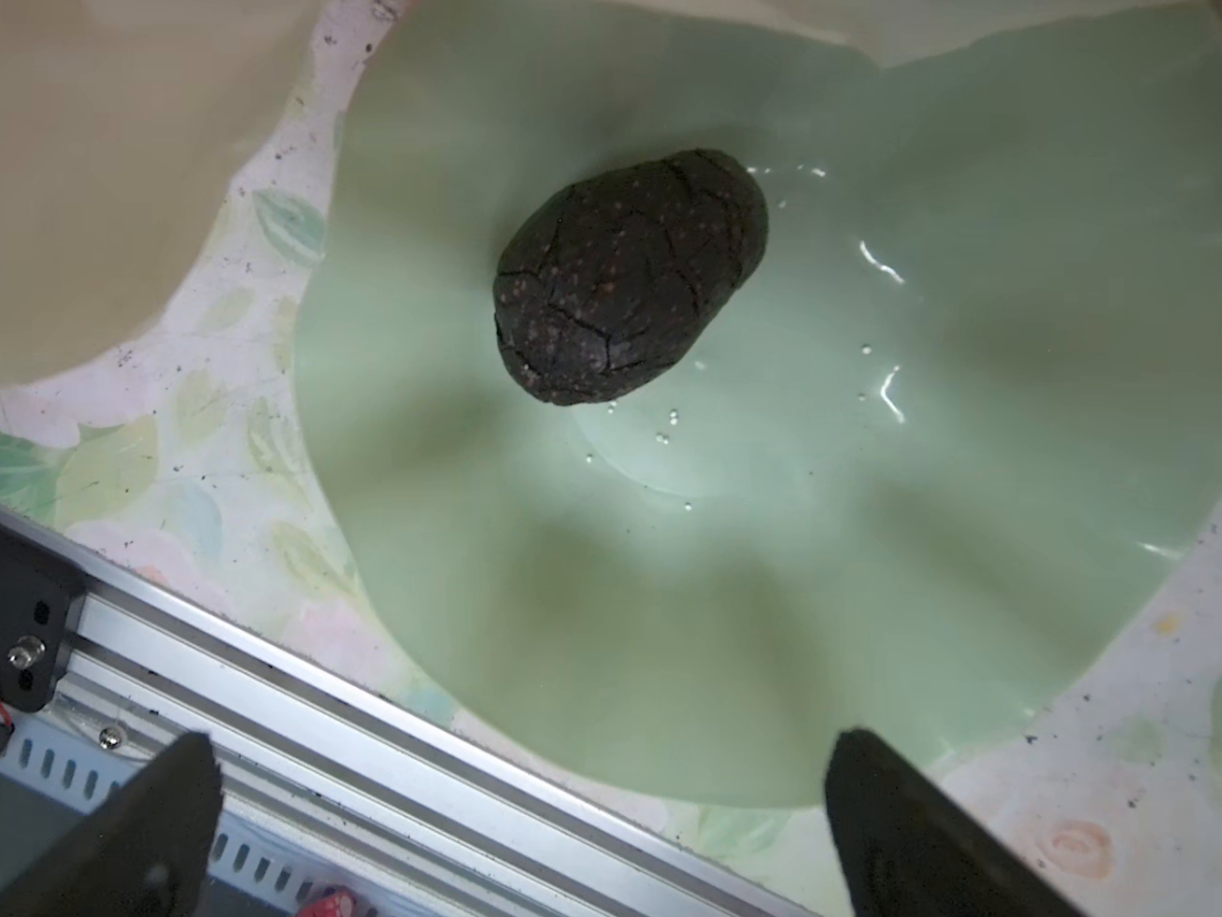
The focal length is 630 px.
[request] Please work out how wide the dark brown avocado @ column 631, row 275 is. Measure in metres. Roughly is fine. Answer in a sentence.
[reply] Measured across, the dark brown avocado @ column 631, row 275 comes to 0.05 m.
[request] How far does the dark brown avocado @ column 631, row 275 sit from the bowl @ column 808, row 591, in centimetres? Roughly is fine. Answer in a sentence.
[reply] The 3D distance between the bowl @ column 808, row 591 and the dark brown avocado @ column 631, row 275 comes to 12 cm.
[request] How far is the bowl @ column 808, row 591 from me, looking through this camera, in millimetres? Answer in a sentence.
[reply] In this image, the depth of the bowl @ column 808, row 591 is roughly 206 mm.
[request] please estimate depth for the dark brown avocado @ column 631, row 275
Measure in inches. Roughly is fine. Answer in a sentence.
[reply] The depth of the dark brown avocado @ column 631, row 275 is 6 in.
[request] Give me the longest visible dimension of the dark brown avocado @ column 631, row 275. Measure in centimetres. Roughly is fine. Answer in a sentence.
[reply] In the real world, the longest dimension of the dark brown avocado @ column 631, row 275 is about 8 cm.
